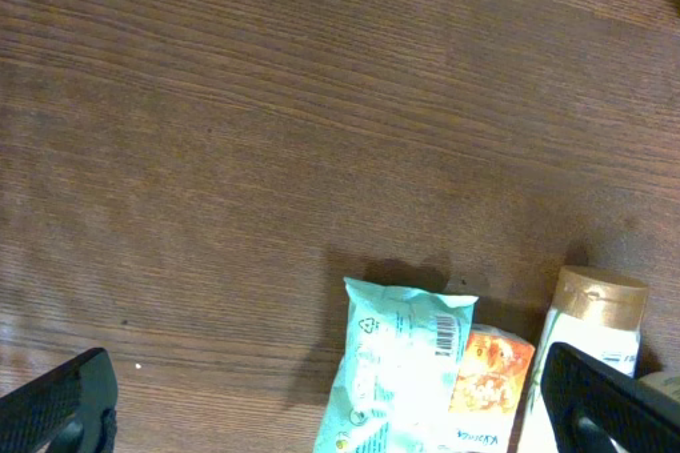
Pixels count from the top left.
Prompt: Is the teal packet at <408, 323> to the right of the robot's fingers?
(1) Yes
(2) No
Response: 1

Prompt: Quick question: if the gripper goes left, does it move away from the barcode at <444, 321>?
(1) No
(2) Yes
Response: 2

